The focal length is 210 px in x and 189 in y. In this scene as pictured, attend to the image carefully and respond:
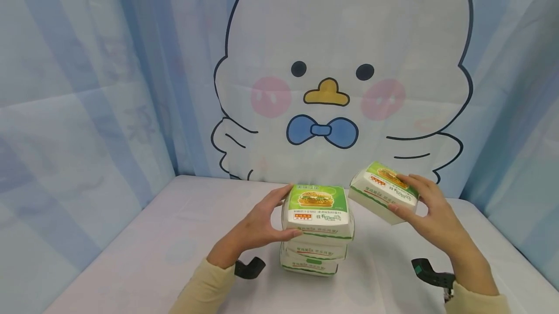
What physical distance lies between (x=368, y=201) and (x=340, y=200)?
0.062m

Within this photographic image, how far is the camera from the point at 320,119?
620 mm

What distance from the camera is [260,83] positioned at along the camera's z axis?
22.17 inches

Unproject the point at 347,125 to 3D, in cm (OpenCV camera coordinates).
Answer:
(19.7, -10.4, 59.9)

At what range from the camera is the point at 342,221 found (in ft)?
1.138

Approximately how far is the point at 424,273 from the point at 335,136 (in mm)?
408

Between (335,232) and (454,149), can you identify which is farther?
(454,149)

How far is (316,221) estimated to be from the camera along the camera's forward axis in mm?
356

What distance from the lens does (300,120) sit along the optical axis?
623 millimetres

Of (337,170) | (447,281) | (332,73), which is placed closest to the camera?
(447,281)

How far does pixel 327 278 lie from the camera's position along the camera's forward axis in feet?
1.490

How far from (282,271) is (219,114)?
484 mm

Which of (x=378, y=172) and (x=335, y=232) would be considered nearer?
(x=335, y=232)

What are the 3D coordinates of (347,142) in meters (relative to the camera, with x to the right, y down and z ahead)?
(0.206, -0.053, 0.625)

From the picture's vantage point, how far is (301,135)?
641mm

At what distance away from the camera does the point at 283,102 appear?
1.916ft

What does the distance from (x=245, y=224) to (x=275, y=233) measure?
60mm

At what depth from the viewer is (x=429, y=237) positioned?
0.340 meters

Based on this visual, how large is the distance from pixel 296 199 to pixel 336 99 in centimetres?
34.4

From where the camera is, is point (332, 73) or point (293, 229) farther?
point (332, 73)

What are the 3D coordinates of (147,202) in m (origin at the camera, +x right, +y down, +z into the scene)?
(-0.381, 0.141, 0.620)

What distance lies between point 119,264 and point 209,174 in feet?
1.165

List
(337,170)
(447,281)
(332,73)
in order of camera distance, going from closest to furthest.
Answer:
(447,281) → (332,73) → (337,170)
